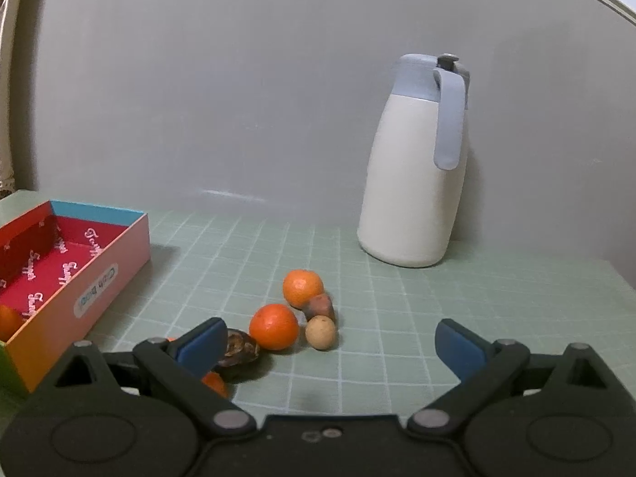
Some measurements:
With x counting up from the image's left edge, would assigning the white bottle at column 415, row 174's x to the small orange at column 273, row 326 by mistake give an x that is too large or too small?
too large

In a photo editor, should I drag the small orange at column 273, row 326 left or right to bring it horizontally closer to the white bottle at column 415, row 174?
right

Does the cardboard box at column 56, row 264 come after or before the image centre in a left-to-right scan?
before

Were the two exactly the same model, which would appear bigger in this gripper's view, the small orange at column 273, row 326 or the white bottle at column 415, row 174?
the small orange

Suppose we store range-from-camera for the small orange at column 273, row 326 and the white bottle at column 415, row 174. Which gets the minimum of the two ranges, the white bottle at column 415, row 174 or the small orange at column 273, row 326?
the small orange

